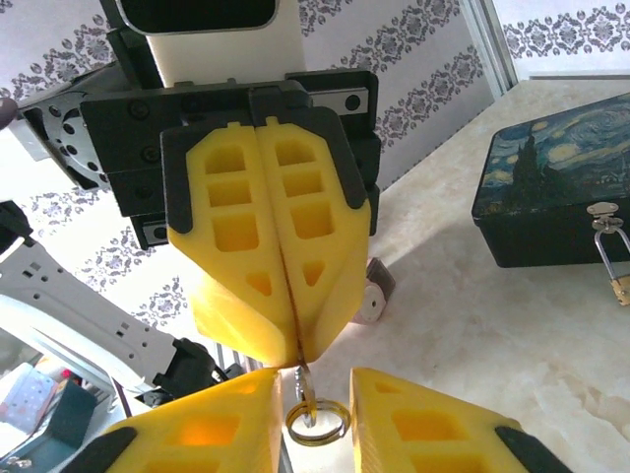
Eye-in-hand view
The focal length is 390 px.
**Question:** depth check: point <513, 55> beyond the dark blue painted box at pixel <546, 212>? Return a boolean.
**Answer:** True

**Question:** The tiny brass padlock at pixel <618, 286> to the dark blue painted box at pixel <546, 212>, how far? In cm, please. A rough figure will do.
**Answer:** 9

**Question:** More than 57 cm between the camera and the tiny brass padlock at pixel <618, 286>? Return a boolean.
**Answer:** False

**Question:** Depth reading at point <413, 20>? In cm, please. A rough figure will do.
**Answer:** 72

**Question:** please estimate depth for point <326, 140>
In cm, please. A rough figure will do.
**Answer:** 11

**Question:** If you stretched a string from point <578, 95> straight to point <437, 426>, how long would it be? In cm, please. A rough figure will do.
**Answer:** 74

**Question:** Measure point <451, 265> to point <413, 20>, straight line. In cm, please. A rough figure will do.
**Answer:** 49

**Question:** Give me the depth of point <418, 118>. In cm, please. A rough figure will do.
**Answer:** 80

